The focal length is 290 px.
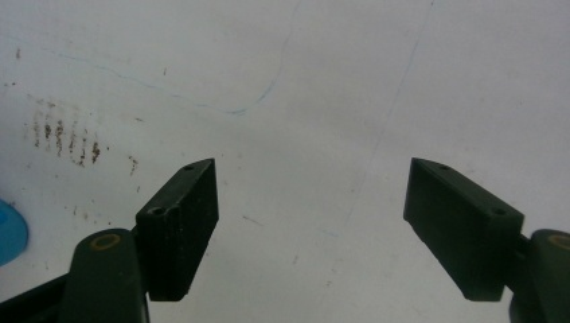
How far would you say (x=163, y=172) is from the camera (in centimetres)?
21.2

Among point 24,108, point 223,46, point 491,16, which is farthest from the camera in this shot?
point 24,108

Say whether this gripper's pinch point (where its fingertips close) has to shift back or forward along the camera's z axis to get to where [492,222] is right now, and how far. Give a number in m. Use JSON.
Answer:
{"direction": "back", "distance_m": 0.047}

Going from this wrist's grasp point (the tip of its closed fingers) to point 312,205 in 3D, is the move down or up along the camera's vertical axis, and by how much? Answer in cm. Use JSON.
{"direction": "down", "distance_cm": 2.2}

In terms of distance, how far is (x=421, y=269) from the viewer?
0.601 feet

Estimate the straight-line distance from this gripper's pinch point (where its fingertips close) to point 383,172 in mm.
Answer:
84

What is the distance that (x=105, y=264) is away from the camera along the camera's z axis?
2.34 inches

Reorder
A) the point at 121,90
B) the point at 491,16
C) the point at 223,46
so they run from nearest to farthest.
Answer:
the point at 491,16, the point at 223,46, the point at 121,90

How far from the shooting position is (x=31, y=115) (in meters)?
0.229

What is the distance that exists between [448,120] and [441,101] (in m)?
0.011

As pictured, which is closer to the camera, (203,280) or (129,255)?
(129,255)

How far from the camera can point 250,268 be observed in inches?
8.24

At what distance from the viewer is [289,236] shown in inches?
7.82

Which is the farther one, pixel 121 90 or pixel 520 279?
pixel 121 90

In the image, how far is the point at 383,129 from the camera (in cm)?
17.5

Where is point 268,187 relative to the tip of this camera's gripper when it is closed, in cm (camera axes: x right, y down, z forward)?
(-2.0, 1.1, 8.4)

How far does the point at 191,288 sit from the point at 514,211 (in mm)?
217

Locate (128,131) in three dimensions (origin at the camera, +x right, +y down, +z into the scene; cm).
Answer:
(-11.4, -2.2, 21.2)

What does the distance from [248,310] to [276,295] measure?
26 millimetres

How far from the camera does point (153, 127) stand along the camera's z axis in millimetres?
207

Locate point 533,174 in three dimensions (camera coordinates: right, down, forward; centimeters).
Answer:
(13.8, 0.7, 16.1)

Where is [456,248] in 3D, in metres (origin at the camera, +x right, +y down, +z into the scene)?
(0.045, 0.023, 0.077)

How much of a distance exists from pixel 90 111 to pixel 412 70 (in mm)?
223

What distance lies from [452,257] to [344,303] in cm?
13.9

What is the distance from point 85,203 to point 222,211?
11.8 centimetres

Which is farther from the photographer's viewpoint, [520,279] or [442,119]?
[442,119]

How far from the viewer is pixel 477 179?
168 mm
